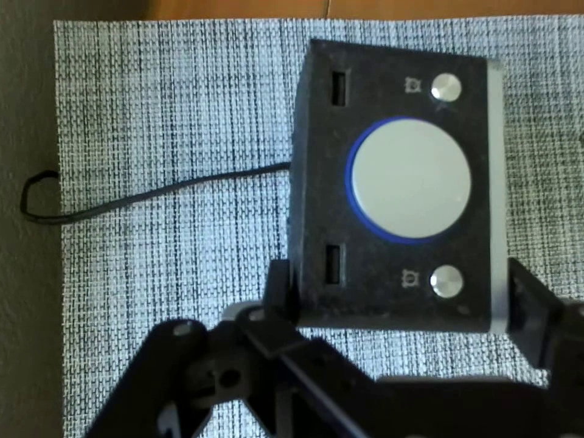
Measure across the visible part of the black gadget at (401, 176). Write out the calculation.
True size ≈ 9.5 cm
Edges: (396, 329), (406, 49)
Apparent size = sqrt((406 - 396)^2 + (329 - 49)^2) = 280 px
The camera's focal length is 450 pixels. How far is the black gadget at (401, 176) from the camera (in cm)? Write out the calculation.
Depth = focal length * true size / apparent size = 450 * 9.5 / 280 = 15.3 cm
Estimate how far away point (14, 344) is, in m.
0.28
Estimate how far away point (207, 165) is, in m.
0.21
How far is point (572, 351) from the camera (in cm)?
9.6
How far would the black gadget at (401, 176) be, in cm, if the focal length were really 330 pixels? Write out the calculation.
Depth = focal length * true size / apparent size = 330 * 9.5 / 280 = 11.2 cm
